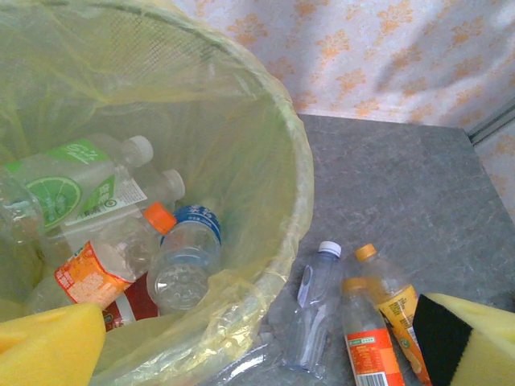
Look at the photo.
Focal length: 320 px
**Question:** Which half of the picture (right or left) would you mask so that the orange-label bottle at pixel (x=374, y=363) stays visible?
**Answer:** Left.

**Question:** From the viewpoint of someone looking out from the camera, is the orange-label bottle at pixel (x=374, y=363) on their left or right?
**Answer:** Right.

